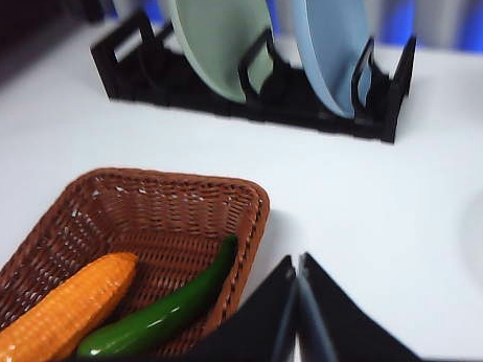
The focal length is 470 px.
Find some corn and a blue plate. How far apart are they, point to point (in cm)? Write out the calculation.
Corn: at (46, 334), depth ≈ 34.0 cm
Blue plate: at (329, 15), depth ≈ 57.5 cm
Gap across the image ≈ 38.0 cm
Depth gap = 57.5 - 34.0 = 23.5 cm
Total distance = √(gap across the image² + depth gap²) = √(38.0² + 23.5²) = 44.7 cm
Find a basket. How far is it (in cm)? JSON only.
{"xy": [169, 219], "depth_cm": 46.3}
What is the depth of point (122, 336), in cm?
34.9
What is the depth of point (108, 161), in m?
0.578
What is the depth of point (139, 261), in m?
0.442
